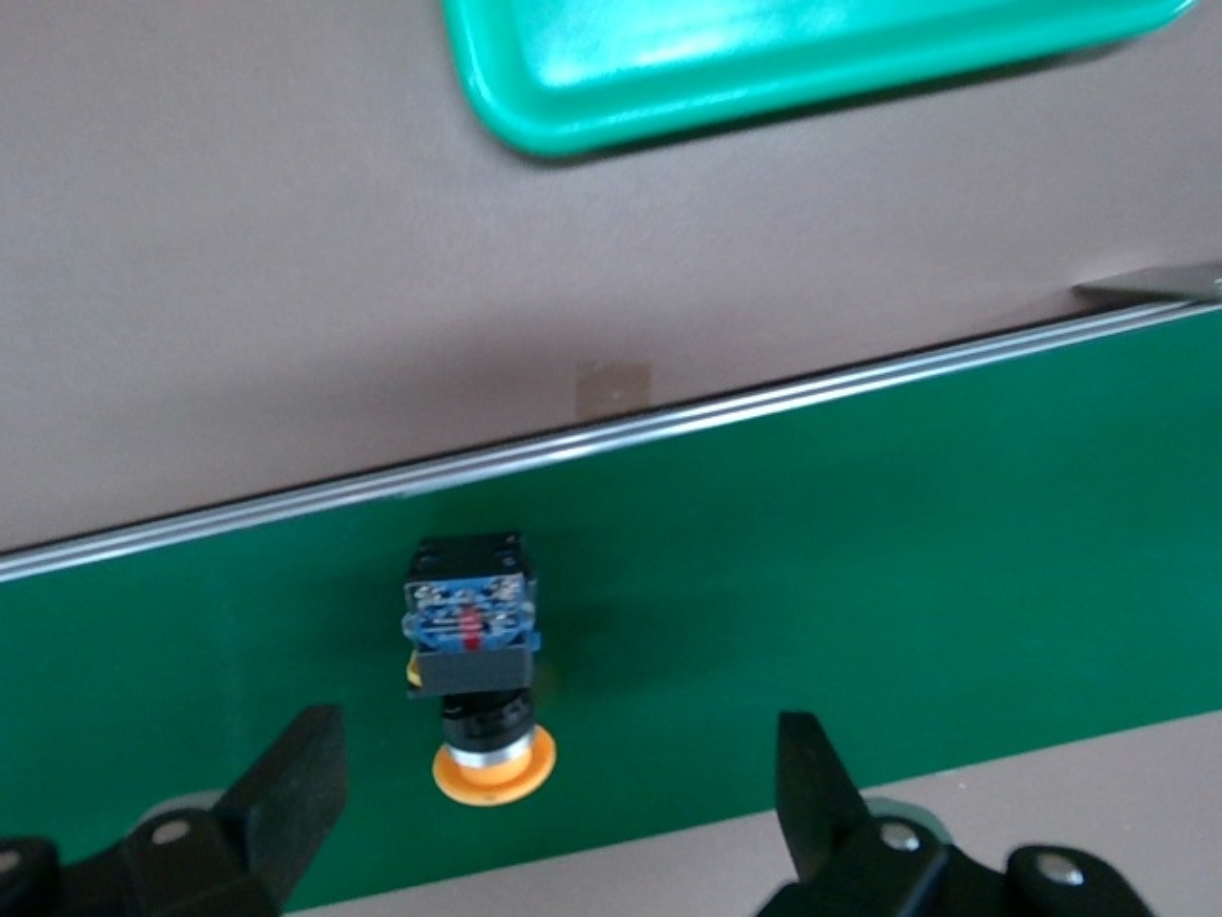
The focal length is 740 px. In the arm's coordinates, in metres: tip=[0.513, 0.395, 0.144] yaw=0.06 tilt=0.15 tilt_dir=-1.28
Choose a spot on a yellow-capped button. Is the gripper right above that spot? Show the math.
Yellow-capped button: at (470, 658)
Going straight down, the gripper lands at: (571, 584)
Offset right in the image ≈ -0.026 m
Offset up in the image ≈ 0.003 m
Image right, in the arm's axes = (cos(yaw), sin(yaw)) = (cos(0.06), sin(0.06)) = (0.998, 0.060)
Image up, in the arm's axes = (-sin(yaw), cos(yaw)) = (-0.060, 0.998)
Move = offset right × image right + offset up × image up = -0.026 × (0.998, 0.060) + 0.003 × (-0.060, 0.998) = (-0.026, 0.001) m
Target = tip + move = (0.513, 0.395) + (-0.026, 0.001) = (0.487, 0.396) m
Distance to move = √((-0.026)² + 0.001²) = 0.026 m
Lined up (within 0.02 m)? 0.026 ≥ 0.02, so no
